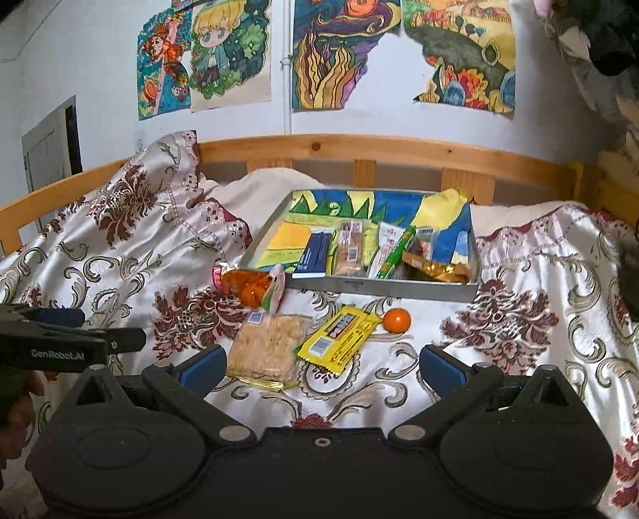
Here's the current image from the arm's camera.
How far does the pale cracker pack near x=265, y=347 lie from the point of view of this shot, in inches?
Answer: About 12.3 in.
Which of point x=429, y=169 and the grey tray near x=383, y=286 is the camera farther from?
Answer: Point x=429, y=169.
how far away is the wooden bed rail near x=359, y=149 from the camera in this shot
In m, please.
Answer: About 0.574 m.
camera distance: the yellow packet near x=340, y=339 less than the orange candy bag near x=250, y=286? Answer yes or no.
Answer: Yes.
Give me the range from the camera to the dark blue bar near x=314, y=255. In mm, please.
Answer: About 434 mm.
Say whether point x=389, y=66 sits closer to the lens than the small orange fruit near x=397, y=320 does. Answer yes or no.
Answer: No.
